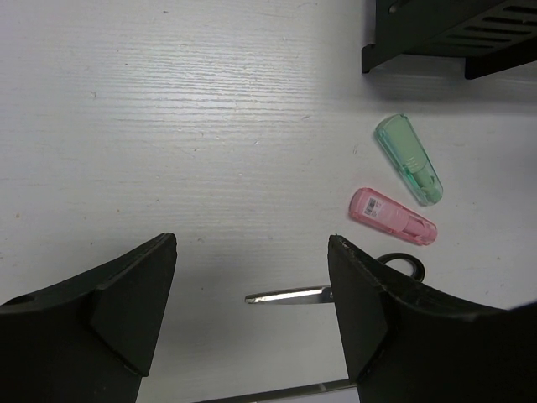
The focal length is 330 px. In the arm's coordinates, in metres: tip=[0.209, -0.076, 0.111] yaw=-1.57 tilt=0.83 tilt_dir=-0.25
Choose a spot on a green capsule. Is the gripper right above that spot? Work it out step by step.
Green capsule: at (407, 158)
Where the gripper would land: (220, 215)
Error right in the picture: about 0.150 m
Error up in the picture: about 0.045 m
Picture right, in the arm's axes = (cos(yaw), sin(yaw)) = (cos(-1.57), sin(-1.57)) = (0.001, -1.000)
Picture up, in the arm's axes = (-sin(yaw), cos(yaw)) = (1.000, 0.001)
Move = error right * picture right + error up * picture up = 0.150 * (0.001, -1.000) + 0.045 * (1.000, 0.001) = (0.045, -0.150) m
Goal = tip + move = (0.209, -0.076) + (0.045, -0.150) = (0.254, -0.226) m
Length of the move = sqrt(0.045^2 + (-0.150)^2) = 0.157 m
Lined up (within 0.02 m)? 0.157 >= 0.02, so no
